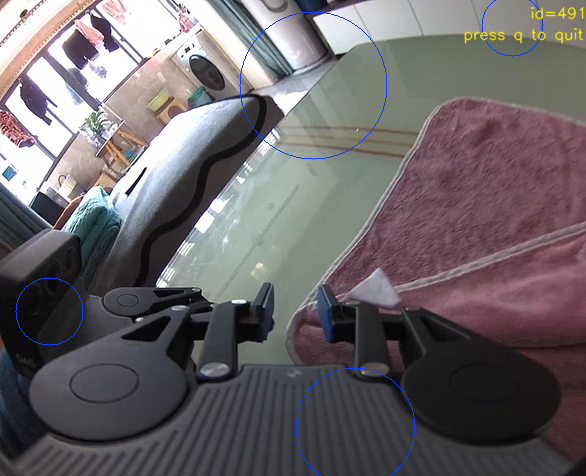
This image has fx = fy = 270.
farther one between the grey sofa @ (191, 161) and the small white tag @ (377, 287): The grey sofa
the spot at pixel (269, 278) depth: 0.276 meters
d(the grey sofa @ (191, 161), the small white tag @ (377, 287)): 0.785 meters
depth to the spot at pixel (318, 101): 0.442 meters
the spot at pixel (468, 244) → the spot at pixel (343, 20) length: 1.923 meters
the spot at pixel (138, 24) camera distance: 2.171 meters
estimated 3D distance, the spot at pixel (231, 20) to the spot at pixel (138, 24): 1.679 meters
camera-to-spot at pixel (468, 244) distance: 0.179 meters
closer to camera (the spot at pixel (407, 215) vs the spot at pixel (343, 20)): The spot at pixel (407, 215)
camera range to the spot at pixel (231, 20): 1.712 meters
